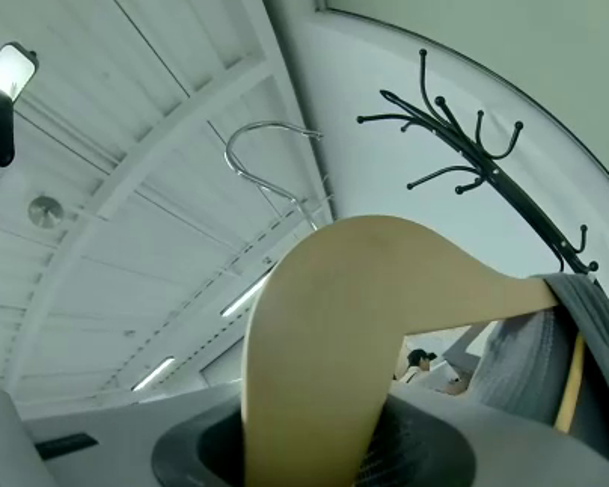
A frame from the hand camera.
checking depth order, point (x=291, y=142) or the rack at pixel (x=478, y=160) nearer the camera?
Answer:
the rack at pixel (x=478, y=160)
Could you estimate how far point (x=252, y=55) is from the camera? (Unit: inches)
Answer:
50.1in
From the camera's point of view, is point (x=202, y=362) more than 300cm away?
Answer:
yes
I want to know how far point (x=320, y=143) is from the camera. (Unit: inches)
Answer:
84.3in
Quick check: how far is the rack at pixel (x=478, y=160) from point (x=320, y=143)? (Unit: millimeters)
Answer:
1853mm
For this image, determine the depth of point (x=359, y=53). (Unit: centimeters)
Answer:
89.3cm
